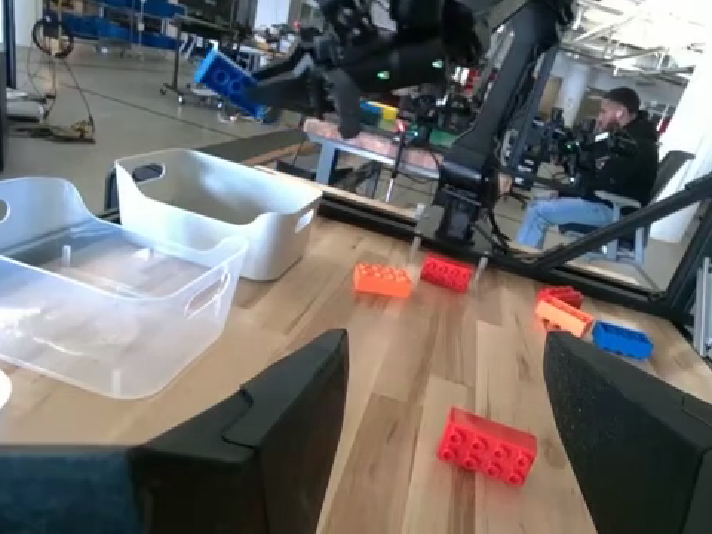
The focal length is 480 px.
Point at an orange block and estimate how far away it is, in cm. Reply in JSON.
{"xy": [561, 316], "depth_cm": 59.1}
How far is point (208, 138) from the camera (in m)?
4.014
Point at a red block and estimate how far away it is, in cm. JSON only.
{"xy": [488, 447], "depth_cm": 32.3}
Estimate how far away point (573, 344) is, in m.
0.097
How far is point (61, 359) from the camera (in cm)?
29.9
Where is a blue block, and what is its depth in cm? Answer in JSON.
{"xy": [620, 340], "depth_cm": 56.7}
